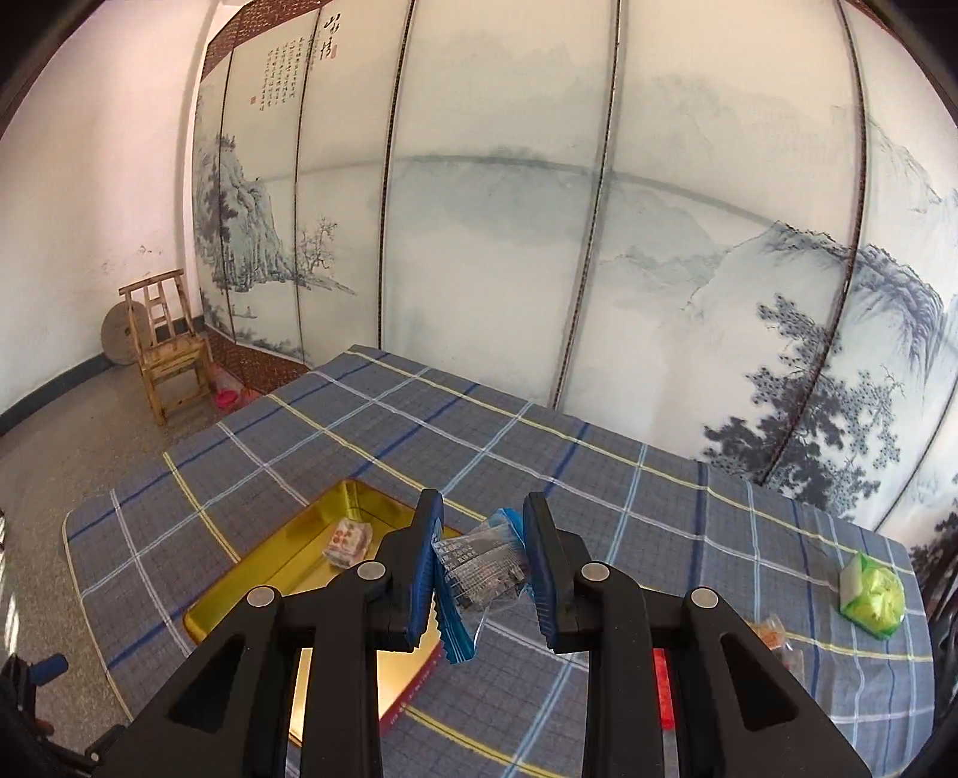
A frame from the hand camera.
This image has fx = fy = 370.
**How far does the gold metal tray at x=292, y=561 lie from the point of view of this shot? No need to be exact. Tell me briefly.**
In camera coordinates, the gold metal tray at x=292, y=561 has a depth of 31 centimeters.

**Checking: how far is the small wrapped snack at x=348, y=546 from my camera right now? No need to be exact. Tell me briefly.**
Measured from the camera, the small wrapped snack at x=348, y=546 is 32 centimeters away.

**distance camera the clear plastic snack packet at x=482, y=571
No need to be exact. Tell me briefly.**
The distance from the camera to the clear plastic snack packet at x=482, y=571 is 10 centimeters.

